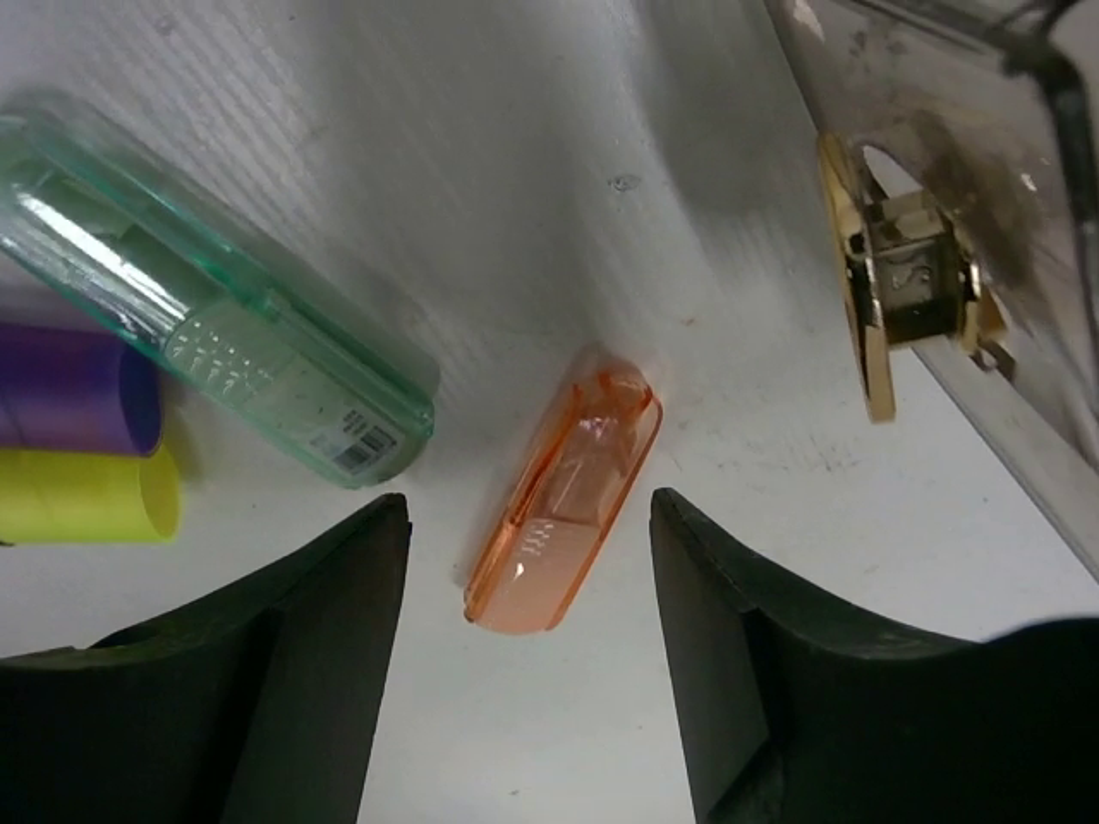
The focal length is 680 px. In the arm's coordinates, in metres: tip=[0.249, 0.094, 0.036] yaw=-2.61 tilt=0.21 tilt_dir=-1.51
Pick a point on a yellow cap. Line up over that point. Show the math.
Yellow cap: at (59, 496)
Spot straight below the gripper: (528, 496)
Offset right in the picture ≈ -0.092 m
Offset up in the picture ≈ 0.016 m
Picture right, in the arm's axes = (cos(yaw), sin(yaw)) = (cos(-2.61), sin(-2.61)) = (-0.862, -0.507)
Picture up, in the arm's axes = (-sin(yaw), cos(yaw)) = (0.507, -0.862)
Move = offset right × picture right + offset up × picture up = -0.092 × (-0.862, -0.507) + 0.016 × (0.507, -0.862) = (0.087, 0.033) m
New position = tip + move = (0.249, 0.094) + (0.087, 0.033) = (0.336, 0.127) m
Distance to move = √(0.087² + 0.033²) = 0.093 m
Lined up already (within 0.02 m)? 0.093 ≥ 0.02, so no
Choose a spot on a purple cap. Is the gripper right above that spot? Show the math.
Purple cap: at (78, 390)
Spot straight below the gripper: (528, 496)
Offset right in the picture ≈ -0.077 m
Offset up in the picture ≈ 0.042 m
Picture right, in the arm's axes = (cos(yaw), sin(yaw)) = (cos(-2.61), sin(-2.61)) = (-0.862, -0.507)
Picture up, in the arm's axes = (-sin(yaw), cos(yaw)) = (0.507, -0.862)
Move = offset right × picture right + offset up × picture up = -0.077 × (-0.862, -0.507) + 0.042 × (0.507, -0.862) = (0.088, 0.003) m
New position = tip + move = (0.249, 0.094) + (0.088, 0.003) = (0.337, 0.097) m
Distance to move = √(0.088² + 0.003²) = 0.088 m
Lined up (within 0.02 m)? 0.088 ≥ 0.02, so no
